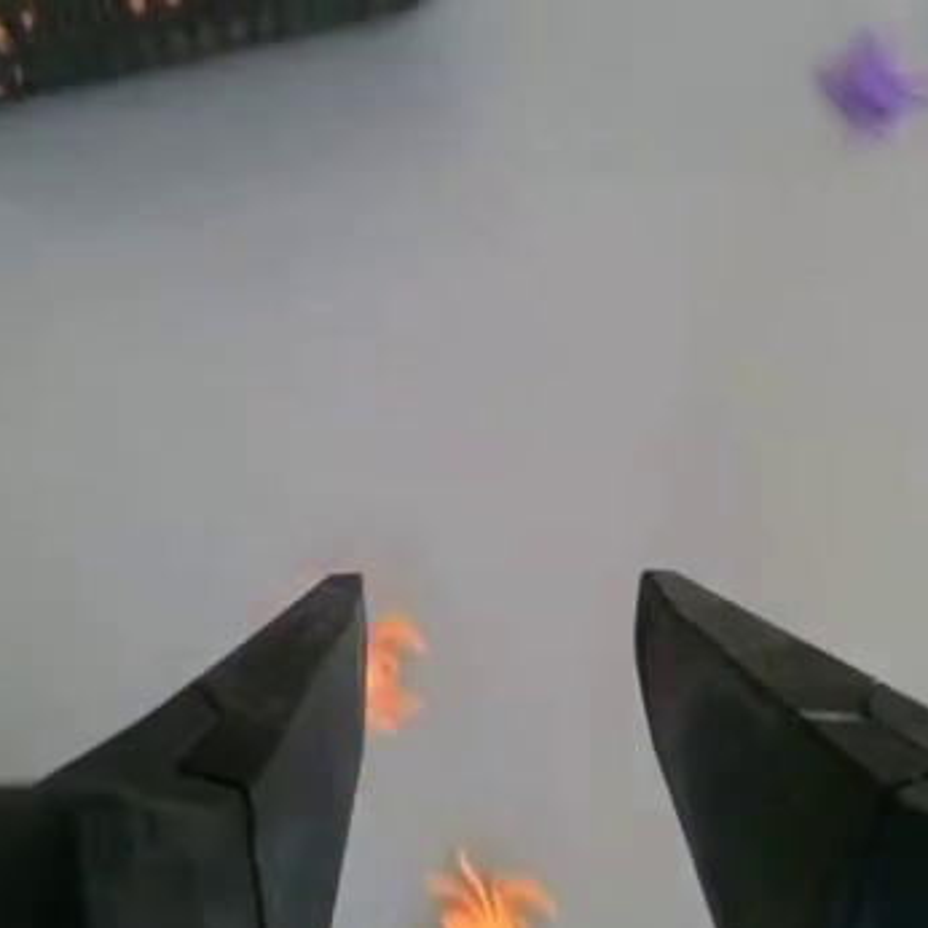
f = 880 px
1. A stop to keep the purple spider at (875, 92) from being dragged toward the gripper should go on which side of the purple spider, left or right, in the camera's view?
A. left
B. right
A.
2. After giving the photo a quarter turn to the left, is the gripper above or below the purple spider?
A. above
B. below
B.
